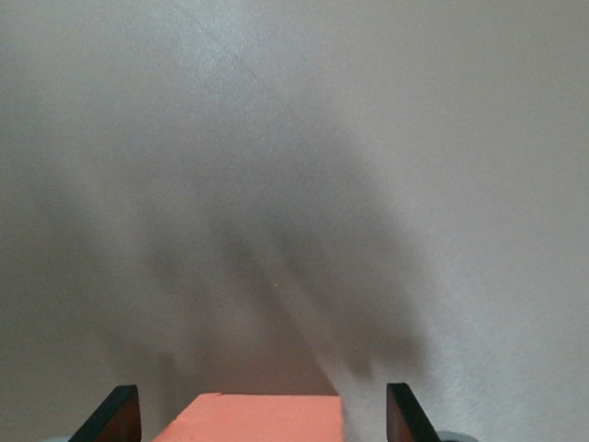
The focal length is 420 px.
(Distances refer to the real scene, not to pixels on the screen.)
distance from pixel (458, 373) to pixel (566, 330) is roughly 5 centimeters
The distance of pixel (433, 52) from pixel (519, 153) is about 6 centimeters.
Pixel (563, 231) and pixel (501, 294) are 4 centimeters apart.
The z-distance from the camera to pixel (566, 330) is 17 centimeters.
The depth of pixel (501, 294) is 17 centimeters.
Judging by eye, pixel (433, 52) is 19 centimeters from the camera.
